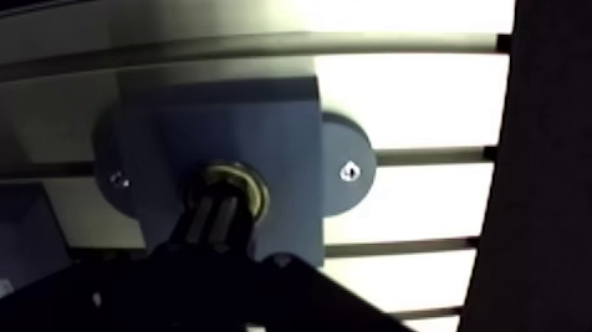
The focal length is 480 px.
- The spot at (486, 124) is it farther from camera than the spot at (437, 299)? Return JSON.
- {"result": false}
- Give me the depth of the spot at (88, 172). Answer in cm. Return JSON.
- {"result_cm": 20.7}
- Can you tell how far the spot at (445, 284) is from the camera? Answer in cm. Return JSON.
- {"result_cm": 23.5}
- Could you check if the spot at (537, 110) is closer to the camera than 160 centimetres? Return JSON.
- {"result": true}
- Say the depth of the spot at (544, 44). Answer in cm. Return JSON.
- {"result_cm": 107.8}
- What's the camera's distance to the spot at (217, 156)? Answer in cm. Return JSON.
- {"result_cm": 16.9}
